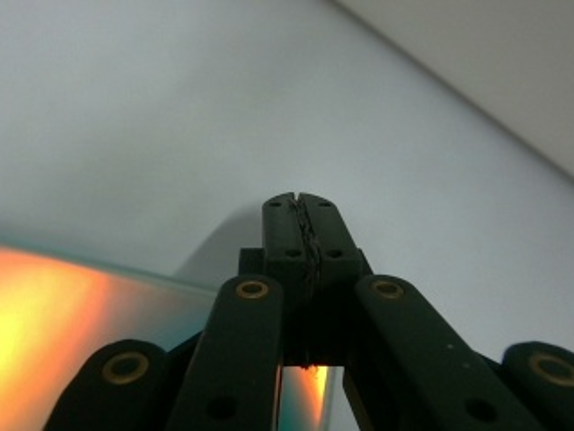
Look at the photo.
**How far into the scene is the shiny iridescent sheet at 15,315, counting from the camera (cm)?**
8.2

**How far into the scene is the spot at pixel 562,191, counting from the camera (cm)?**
13.3

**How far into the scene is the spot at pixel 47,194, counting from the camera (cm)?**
10.4

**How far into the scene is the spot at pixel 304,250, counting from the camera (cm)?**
7.9

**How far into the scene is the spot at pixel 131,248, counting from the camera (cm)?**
10.3

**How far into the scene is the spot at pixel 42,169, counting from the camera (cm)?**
10.6

